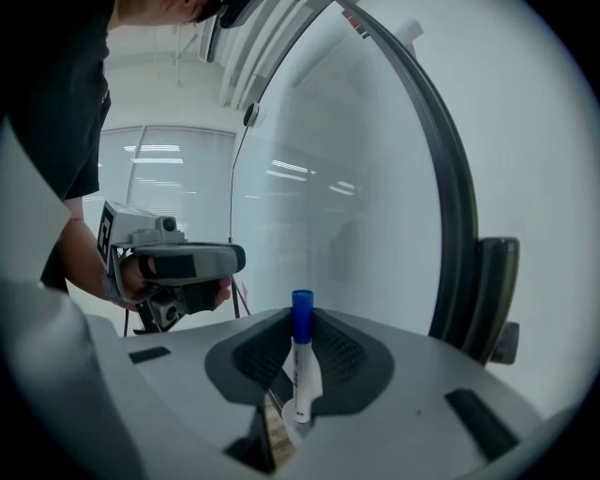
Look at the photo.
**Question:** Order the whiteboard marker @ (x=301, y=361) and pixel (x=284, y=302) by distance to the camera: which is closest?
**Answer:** The whiteboard marker @ (x=301, y=361).

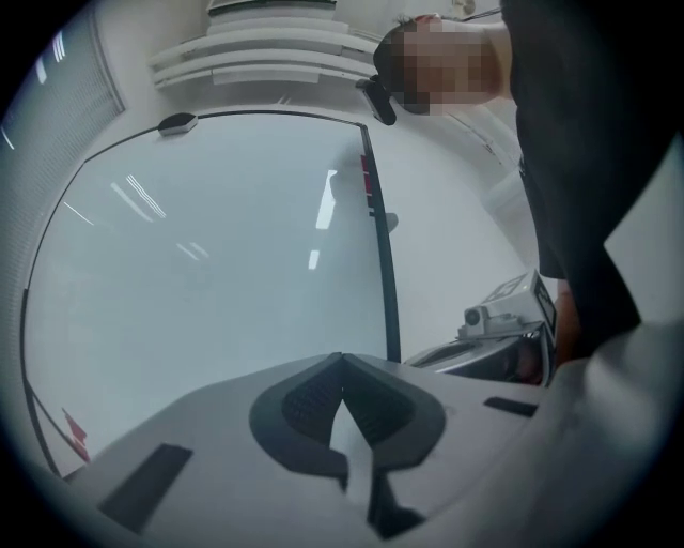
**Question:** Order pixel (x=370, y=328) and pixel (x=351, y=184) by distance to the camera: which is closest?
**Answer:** Pixel (x=370, y=328).

